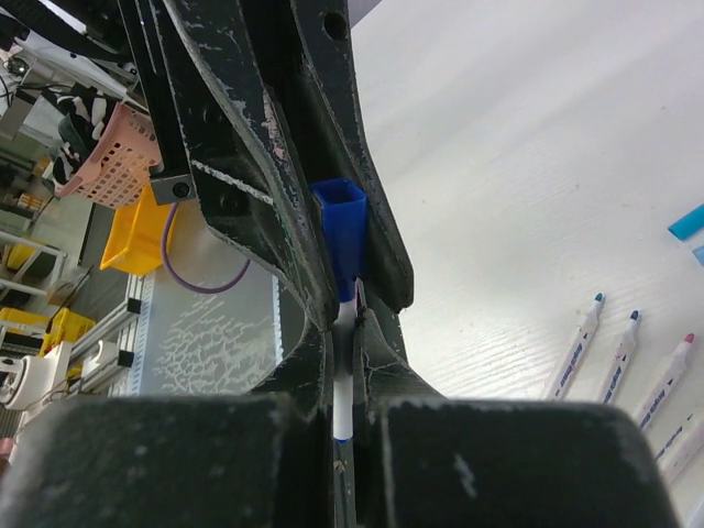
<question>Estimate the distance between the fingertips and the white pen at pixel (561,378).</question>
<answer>approx. 0.221 m</answer>
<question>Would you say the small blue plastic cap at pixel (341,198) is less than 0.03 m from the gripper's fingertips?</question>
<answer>no</answer>
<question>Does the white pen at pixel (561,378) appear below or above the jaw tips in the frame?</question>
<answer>below</answer>
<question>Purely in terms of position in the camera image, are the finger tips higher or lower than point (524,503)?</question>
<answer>higher</answer>
